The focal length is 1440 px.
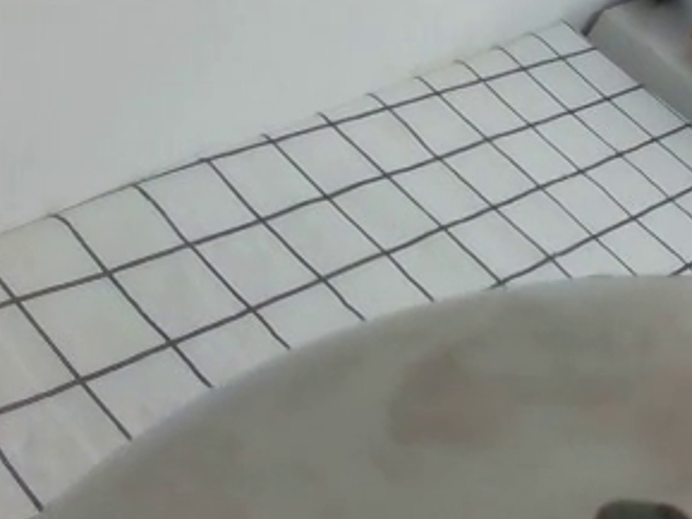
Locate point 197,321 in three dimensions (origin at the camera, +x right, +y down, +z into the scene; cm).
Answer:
(-6.1, 2.6, 59.0)

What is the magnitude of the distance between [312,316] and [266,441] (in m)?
0.45

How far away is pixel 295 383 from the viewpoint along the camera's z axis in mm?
180

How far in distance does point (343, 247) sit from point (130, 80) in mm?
154

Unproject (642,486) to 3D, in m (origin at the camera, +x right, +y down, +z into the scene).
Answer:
(0.034, 0.026, 0.168)

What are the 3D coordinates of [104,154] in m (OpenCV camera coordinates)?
(-0.098, -0.043, 0.587)

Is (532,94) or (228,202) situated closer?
(228,202)

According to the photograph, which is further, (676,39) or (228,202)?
(676,39)

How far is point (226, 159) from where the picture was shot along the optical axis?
68.5 centimetres

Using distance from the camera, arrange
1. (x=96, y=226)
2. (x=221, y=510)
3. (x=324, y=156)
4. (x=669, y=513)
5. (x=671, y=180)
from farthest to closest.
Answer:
(x=671, y=180)
(x=324, y=156)
(x=96, y=226)
(x=221, y=510)
(x=669, y=513)

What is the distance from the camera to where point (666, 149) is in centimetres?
91.8

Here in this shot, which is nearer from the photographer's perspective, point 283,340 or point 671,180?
point 283,340

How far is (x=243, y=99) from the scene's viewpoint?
64.7cm

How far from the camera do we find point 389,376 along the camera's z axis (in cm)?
18.0

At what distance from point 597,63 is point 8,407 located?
1.865ft

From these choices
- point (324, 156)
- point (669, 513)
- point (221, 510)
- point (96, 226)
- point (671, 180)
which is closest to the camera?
point (669, 513)

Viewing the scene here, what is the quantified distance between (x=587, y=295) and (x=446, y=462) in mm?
37

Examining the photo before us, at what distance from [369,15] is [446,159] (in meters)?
0.12

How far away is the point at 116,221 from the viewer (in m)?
0.61

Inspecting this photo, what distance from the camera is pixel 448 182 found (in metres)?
0.76

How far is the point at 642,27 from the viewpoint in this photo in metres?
0.99

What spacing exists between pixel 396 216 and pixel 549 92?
0.23 metres

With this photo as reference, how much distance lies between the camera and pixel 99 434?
20.53 inches
